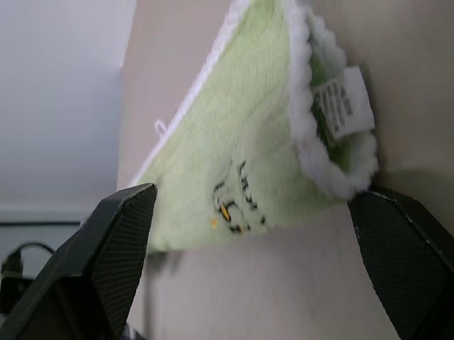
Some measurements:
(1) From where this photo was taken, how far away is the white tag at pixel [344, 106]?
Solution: 8.2 cm
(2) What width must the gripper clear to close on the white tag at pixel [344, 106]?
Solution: 1.3 cm
